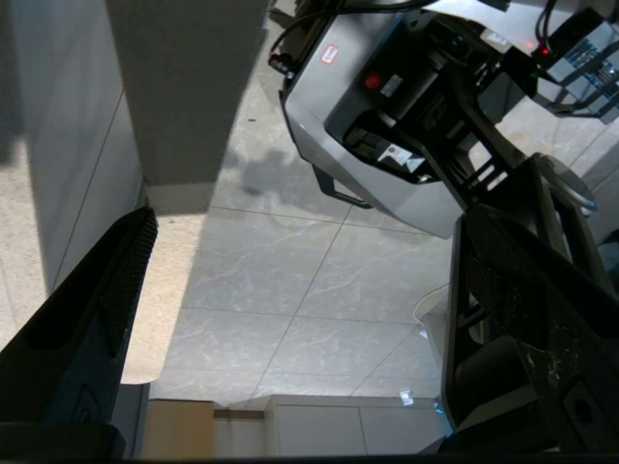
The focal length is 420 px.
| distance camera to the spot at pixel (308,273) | 1366 millimetres |
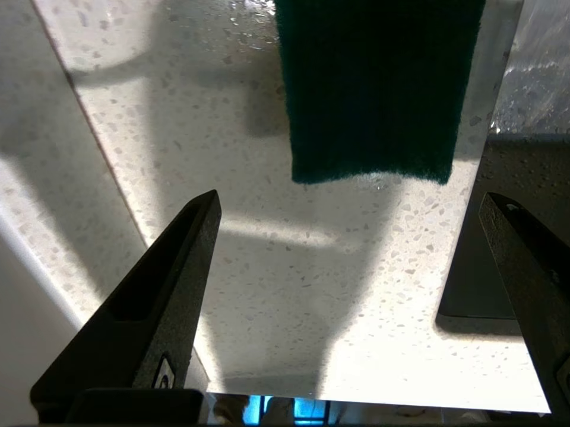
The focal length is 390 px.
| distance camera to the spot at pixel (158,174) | 173 millimetres |
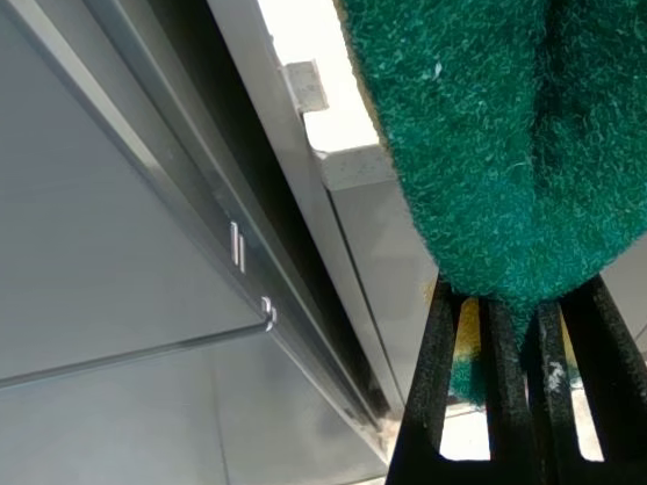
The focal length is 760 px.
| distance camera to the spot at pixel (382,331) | 643 millimetres |
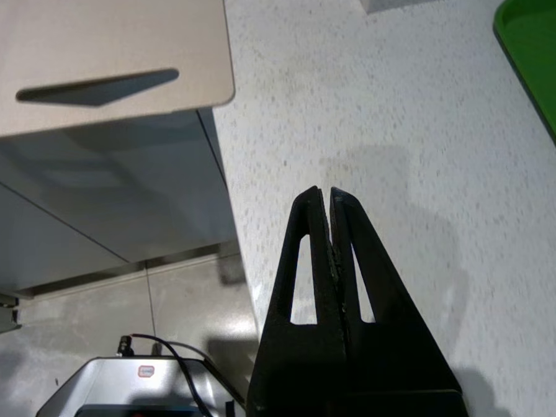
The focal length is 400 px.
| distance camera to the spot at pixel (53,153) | 586 millimetres |
